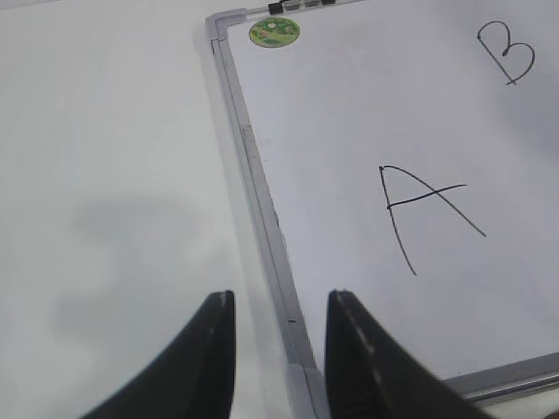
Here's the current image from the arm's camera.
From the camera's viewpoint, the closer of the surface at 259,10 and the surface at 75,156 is the surface at 75,156.
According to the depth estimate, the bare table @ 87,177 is 17.3 in from the camera.
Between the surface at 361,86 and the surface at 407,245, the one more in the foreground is the surface at 407,245.
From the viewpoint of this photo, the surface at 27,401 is 12.6 in away.
